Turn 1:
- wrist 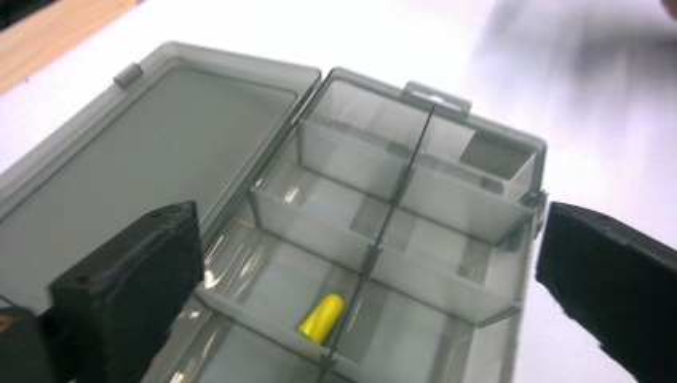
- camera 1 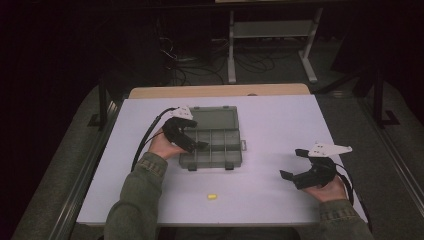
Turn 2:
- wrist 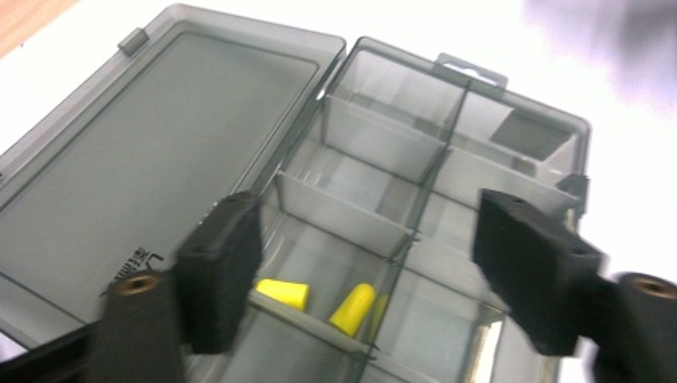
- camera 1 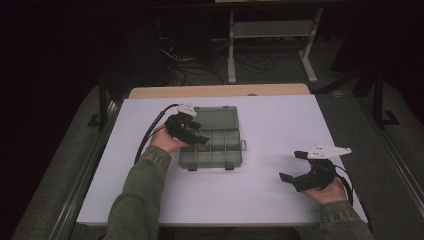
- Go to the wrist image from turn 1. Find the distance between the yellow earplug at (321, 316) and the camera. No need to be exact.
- 16 cm.
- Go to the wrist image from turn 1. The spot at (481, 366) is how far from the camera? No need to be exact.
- 17 cm.
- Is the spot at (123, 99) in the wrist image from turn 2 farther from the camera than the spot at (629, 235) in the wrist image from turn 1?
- Yes.
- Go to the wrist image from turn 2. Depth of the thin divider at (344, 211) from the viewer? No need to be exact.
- 16 cm.
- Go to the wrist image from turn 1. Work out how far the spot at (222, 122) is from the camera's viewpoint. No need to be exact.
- 24 cm.
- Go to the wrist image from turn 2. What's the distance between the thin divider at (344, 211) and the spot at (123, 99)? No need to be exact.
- 16 cm.
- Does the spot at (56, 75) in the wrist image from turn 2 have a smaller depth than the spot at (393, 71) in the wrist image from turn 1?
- Yes.
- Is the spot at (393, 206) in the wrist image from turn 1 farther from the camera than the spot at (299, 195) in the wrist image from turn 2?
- Yes.
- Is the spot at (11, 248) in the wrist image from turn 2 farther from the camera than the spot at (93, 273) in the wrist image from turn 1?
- Yes.
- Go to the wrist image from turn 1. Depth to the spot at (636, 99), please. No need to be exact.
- 28 cm.
